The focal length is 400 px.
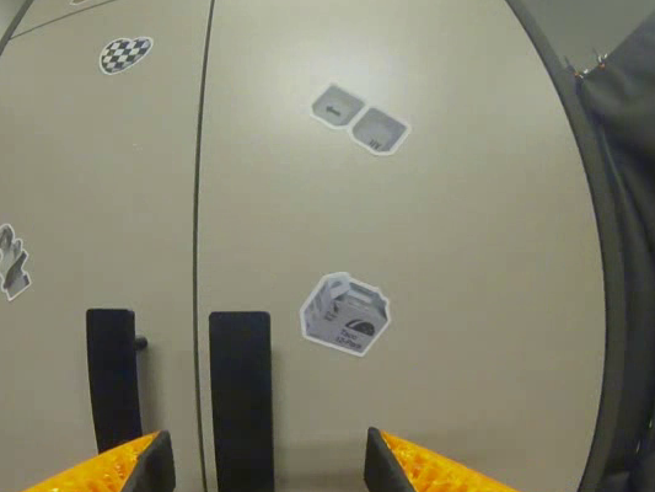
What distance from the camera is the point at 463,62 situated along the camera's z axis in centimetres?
24.1

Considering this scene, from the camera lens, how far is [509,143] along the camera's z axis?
226 millimetres

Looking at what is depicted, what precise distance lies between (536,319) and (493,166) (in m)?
0.10

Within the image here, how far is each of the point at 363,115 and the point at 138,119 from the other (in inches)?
5.91

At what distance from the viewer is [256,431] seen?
171mm

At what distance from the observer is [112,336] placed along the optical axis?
173mm

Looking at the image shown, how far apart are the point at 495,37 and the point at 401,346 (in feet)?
0.86

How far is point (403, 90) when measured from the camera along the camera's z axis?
0.24m

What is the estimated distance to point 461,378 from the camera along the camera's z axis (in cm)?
19.9

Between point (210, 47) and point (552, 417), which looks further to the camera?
point (210, 47)

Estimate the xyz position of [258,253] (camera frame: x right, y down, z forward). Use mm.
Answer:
(-38, 5, 216)

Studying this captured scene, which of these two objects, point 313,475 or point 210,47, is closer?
point 313,475

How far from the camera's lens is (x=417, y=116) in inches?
9.11

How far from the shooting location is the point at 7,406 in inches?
7.77

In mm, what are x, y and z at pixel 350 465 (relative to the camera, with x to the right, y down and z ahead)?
(17, 137, 190)

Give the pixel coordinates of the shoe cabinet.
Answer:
(270, 287)

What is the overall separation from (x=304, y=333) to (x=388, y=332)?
0.05 metres
